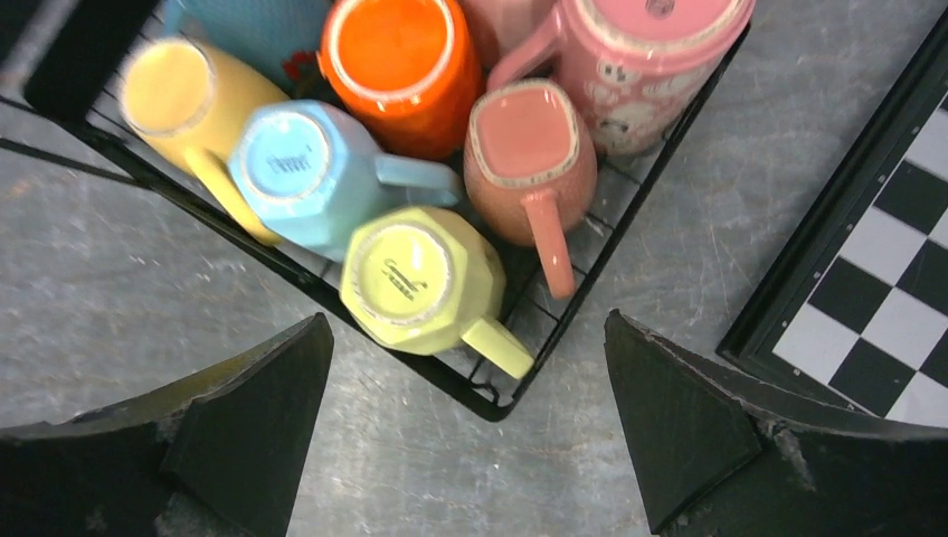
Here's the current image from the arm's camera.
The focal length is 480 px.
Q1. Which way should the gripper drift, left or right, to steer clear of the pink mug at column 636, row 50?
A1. left

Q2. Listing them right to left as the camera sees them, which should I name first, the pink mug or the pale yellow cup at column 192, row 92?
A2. the pink mug

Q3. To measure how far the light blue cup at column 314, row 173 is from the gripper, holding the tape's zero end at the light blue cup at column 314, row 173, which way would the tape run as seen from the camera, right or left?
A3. right

